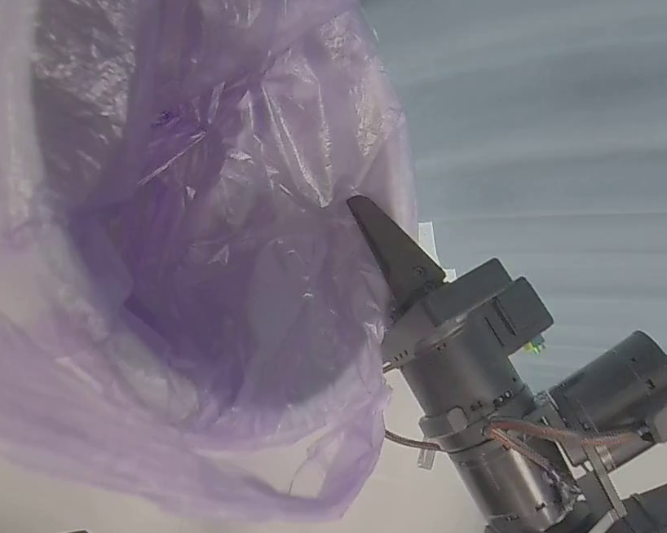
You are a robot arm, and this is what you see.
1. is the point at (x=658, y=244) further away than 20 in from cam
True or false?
true
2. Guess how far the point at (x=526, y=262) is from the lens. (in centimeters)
Roughly 101.9 cm.
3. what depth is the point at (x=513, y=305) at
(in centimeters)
Around 23.5 cm.
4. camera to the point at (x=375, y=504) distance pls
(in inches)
About 35.3 in.
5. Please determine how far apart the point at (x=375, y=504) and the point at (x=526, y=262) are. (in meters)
The distance is about 0.688 m.
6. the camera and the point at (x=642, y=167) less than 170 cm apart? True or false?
true
